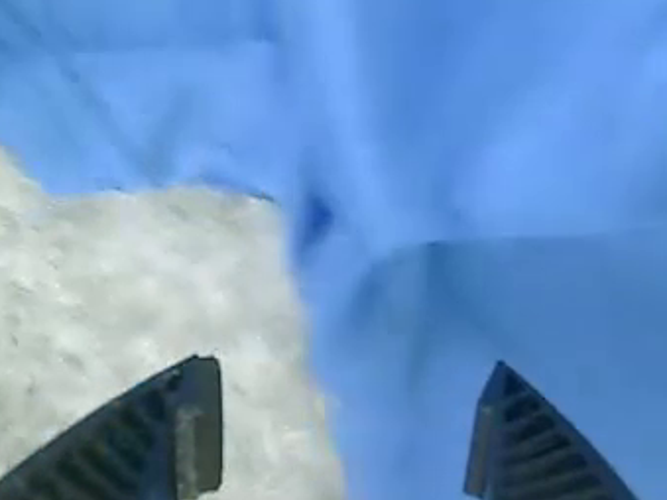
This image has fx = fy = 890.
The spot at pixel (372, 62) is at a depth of 162 mm.
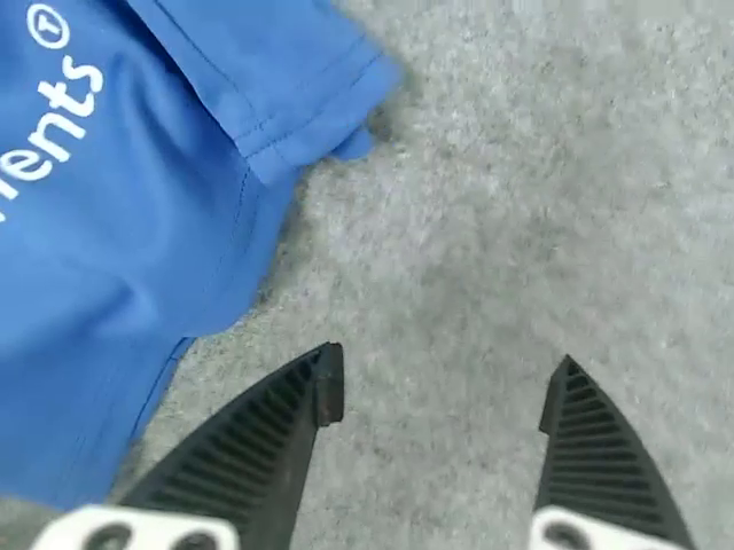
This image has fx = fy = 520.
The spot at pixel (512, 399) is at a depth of 245 mm.
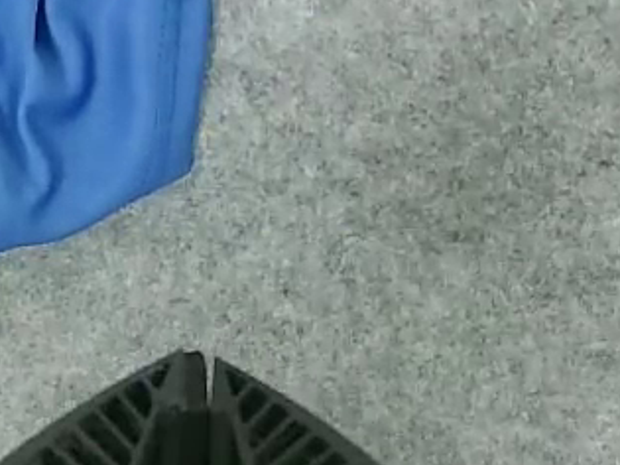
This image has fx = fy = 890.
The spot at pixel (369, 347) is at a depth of 271 mm.
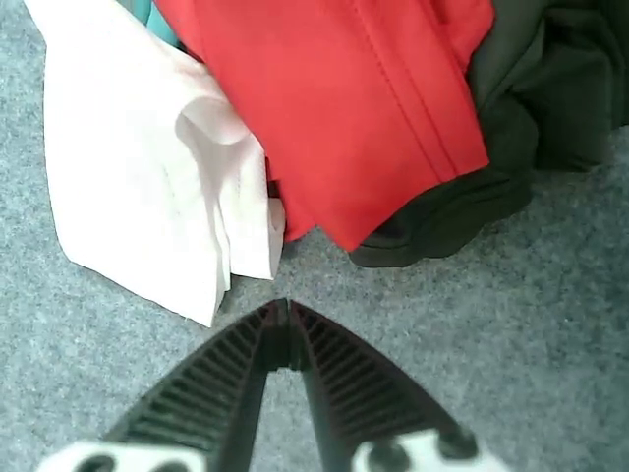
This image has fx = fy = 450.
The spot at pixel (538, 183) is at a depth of 182 mm.
